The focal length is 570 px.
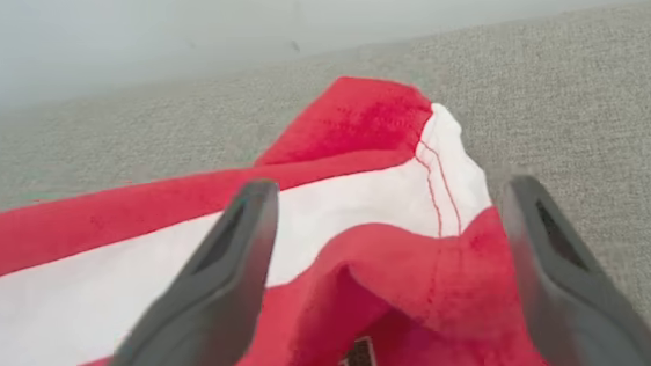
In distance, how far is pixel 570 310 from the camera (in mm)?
77

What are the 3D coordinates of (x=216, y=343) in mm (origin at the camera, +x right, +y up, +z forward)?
(-16, -23, 84)

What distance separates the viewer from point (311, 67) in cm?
31.3

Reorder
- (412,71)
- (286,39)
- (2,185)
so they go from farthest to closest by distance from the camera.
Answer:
(286,39) → (2,185) → (412,71)

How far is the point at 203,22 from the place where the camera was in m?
0.49

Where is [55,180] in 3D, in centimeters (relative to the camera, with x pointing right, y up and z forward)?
(-14.0, 0.2, 31.6)

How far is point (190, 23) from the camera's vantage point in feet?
1.61

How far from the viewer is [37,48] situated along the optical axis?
1.786 ft

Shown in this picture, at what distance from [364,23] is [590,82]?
270mm

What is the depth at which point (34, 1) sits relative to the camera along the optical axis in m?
0.51

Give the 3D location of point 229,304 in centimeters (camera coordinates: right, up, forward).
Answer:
(-1.4, -1.8, 8.8)

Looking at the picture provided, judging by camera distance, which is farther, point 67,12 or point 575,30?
point 67,12

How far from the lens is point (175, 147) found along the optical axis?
0.30 metres

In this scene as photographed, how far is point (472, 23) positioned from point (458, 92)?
22.0 cm

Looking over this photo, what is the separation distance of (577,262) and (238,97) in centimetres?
25.3

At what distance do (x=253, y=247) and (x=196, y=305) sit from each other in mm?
15

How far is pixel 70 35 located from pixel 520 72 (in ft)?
1.40

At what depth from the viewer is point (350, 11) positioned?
0.45 meters

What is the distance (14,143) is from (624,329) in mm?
378

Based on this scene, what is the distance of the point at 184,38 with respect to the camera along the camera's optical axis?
1.653 ft

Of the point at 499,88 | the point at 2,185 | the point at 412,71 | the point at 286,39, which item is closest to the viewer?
the point at 499,88

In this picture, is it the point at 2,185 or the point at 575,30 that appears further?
the point at 2,185

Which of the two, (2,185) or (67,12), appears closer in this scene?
(2,185)
